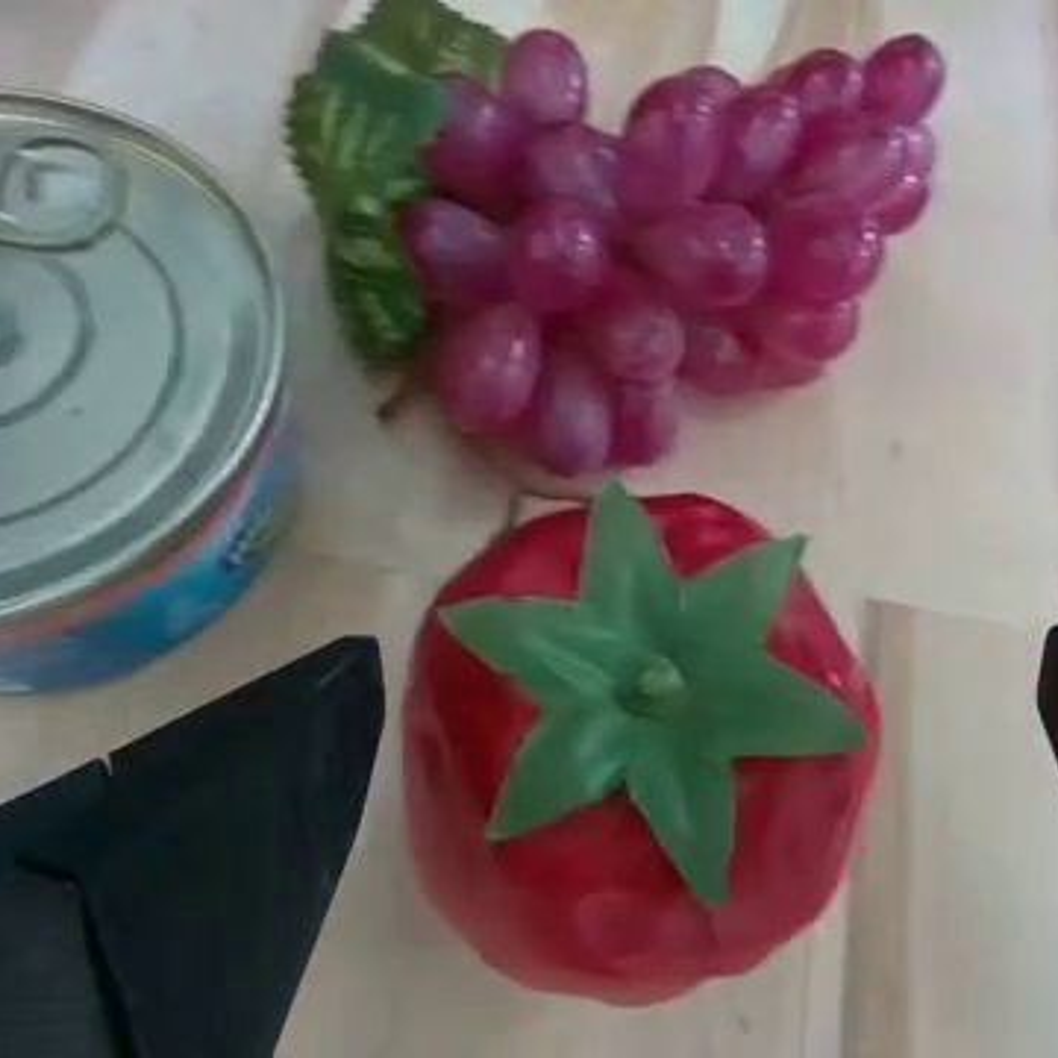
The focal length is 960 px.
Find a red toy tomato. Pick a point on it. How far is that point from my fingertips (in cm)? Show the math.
Where the fingertips would meet: at (737, 684), depth ≈ 10.9 cm
Red toy tomato: at (636, 733), depth ≈ 10.5 cm
Ahead = object depth - fingertip depth = 10.5 - 10.9 = -0.4 cm
Right of the fingertips ≈ -1.1 cm
Down from the fingertips ≈ 0.5 cm
Total distance = √(ahead² + right² + down²) = √((-0.4)² + (-1.1)² + 0.5²) = 1.3 cm
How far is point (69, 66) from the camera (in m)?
0.201
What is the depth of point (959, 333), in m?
0.216
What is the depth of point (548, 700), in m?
0.106
